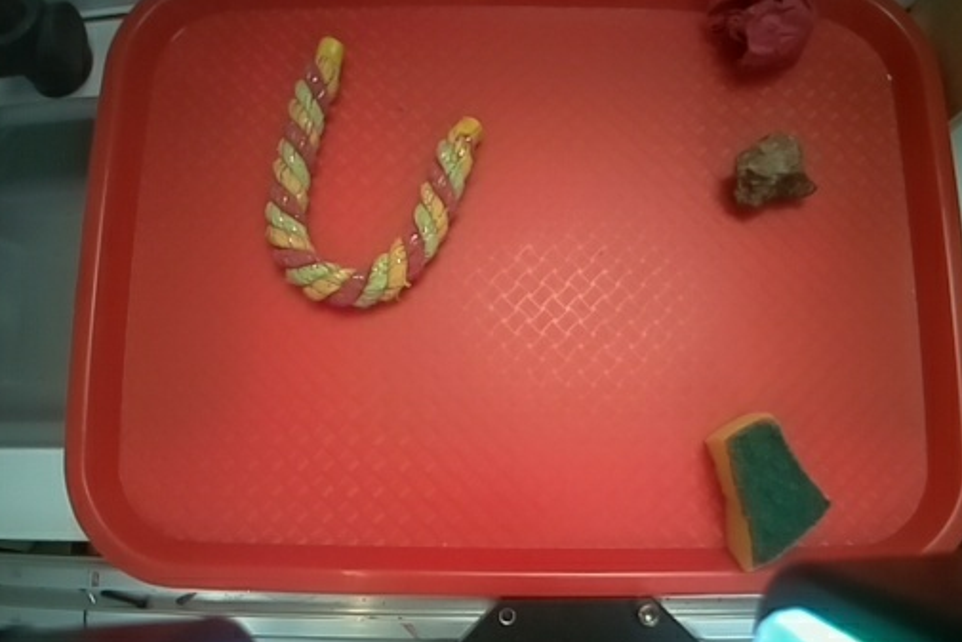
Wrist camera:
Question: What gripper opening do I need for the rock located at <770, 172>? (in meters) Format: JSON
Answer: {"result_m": 0.032}

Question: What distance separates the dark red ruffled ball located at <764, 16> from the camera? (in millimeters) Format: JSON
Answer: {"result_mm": 285}

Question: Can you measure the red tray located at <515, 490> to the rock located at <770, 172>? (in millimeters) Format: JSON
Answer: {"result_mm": 185}

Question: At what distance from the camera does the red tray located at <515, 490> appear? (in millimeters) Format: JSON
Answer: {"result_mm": 284}

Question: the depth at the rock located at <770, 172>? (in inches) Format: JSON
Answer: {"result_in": 11.0}

